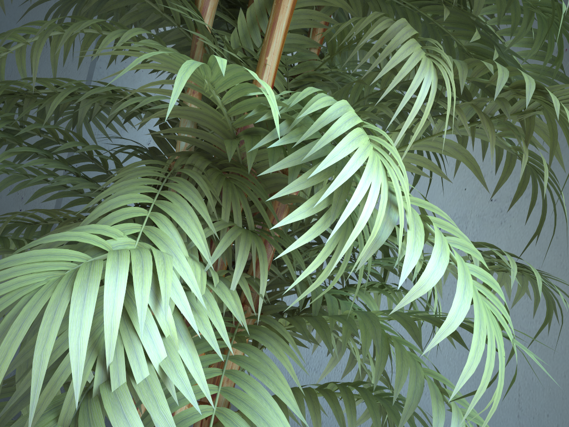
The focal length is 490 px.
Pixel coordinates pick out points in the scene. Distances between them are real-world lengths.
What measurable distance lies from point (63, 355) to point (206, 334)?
0.09m

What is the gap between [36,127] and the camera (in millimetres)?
622

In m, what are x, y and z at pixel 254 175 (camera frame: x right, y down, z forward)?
(-0.04, -0.04, 0.57)

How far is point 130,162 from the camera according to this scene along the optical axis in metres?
2.09

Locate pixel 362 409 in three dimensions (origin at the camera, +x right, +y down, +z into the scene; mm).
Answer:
(246, 622, 1565)

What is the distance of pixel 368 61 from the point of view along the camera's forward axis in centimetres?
174

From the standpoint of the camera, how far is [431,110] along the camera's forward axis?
593mm

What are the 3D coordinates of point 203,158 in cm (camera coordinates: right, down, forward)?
(-9, -6, 55)

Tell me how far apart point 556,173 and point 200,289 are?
4.53 feet

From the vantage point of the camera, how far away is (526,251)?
1.46 meters

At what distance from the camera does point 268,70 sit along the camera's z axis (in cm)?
59

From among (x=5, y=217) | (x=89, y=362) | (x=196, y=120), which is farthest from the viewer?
(x=5, y=217)

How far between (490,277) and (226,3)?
22.7 inches

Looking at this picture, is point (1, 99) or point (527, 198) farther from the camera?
point (527, 198)

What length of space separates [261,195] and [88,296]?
0.25 meters

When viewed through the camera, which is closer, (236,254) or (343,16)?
(236,254)

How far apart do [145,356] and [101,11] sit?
571 millimetres

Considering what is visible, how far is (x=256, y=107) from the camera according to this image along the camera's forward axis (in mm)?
448

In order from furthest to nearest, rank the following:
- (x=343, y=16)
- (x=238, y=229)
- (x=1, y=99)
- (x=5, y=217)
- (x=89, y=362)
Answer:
1. (x=343, y=16)
2. (x=1, y=99)
3. (x=5, y=217)
4. (x=238, y=229)
5. (x=89, y=362)

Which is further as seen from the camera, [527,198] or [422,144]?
[527,198]

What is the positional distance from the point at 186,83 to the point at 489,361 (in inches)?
13.8

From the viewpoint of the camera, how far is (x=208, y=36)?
611mm

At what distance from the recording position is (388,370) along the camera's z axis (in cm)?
155
